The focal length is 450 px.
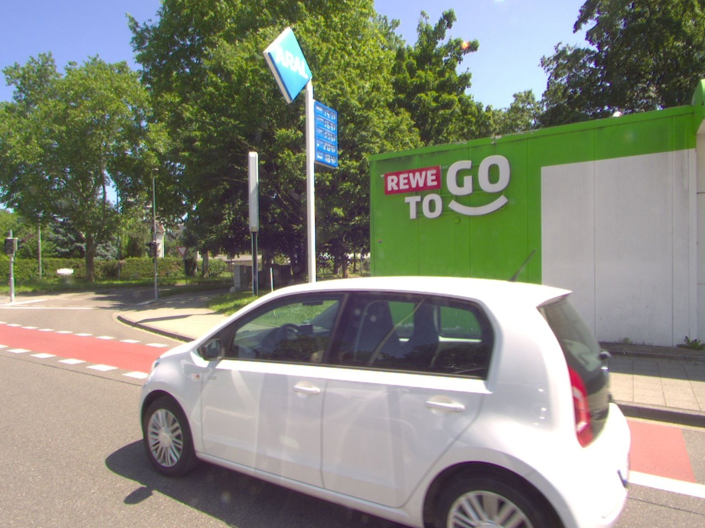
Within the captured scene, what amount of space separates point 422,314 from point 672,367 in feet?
18.0

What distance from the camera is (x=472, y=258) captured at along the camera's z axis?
906 centimetres

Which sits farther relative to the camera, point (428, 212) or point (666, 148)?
point (428, 212)

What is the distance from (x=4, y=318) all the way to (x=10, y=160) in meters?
29.0

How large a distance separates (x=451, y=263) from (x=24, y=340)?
9.55 metres

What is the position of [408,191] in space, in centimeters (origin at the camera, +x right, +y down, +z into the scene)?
(120, -150, 969)

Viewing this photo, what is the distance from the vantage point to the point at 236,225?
24.0 meters

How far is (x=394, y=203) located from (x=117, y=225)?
3694cm

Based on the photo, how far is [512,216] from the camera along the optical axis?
28.5 ft

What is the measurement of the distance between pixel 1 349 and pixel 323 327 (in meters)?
8.06

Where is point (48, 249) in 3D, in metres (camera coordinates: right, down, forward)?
(-35.64, -1.71, 52.24)

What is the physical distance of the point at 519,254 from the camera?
8622mm

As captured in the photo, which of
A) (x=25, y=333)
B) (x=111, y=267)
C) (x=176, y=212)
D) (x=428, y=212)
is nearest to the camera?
(x=428, y=212)

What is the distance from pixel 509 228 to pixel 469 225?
0.78m

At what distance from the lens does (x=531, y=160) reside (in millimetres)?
8506

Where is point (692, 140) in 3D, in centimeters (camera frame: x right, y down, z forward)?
(540, -188, 729)

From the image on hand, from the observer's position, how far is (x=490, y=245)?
29.2 feet

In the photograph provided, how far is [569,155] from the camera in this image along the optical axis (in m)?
8.20

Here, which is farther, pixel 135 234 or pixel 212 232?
pixel 135 234

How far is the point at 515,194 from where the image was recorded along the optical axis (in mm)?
8639

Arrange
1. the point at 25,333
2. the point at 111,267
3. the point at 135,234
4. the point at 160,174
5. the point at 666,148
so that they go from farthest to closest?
the point at 135,234 > the point at 111,267 > the point at 160,174 > the point at 25,333 > the point at 666,148

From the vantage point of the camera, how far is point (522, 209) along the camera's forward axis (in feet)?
28.2
